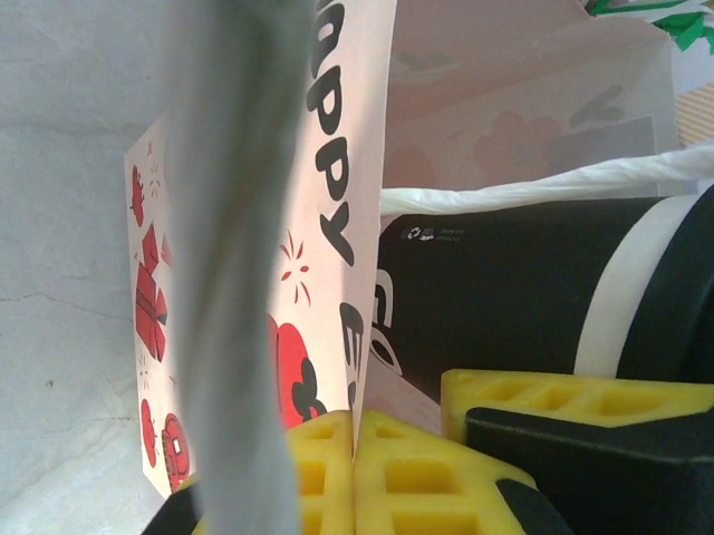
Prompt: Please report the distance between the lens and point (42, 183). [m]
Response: approx. 0.300 m

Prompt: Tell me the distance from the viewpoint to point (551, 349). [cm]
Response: approx. 8.9 cm

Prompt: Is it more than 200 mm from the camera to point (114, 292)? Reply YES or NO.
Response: YES

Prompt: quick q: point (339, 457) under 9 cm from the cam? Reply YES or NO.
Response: YES

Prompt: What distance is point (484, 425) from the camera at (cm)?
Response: approx. 7.0 cm

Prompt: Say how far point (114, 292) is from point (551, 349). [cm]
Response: approx. 30.5 cm

